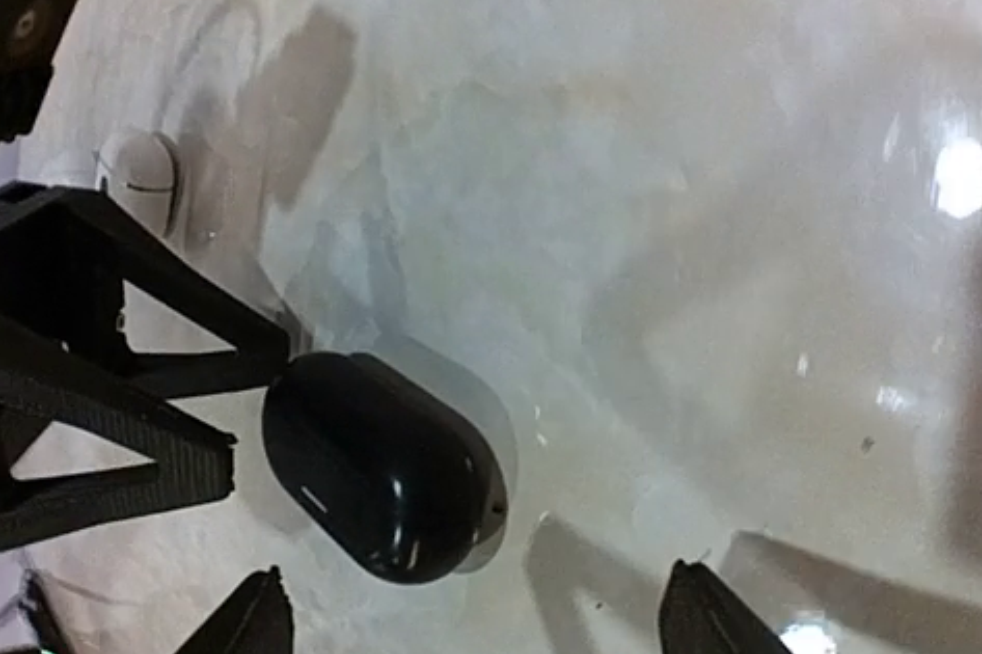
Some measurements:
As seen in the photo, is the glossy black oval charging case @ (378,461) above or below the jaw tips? above
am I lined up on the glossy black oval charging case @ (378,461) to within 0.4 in no
